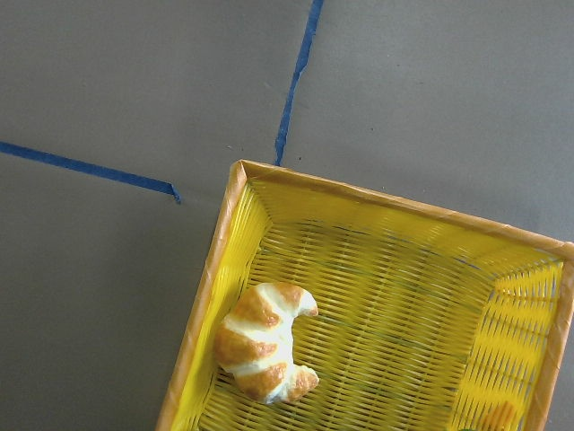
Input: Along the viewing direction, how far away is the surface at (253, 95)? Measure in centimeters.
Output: Somewhere near 39.4 cm.
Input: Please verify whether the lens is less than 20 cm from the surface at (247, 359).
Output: No.
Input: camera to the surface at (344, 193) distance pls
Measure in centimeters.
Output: I'd say 32.2 cm.
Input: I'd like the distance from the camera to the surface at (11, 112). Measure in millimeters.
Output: That's 391 mm.
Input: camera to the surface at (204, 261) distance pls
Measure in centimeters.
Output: About 38.5 cm.
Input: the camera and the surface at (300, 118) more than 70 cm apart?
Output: No.
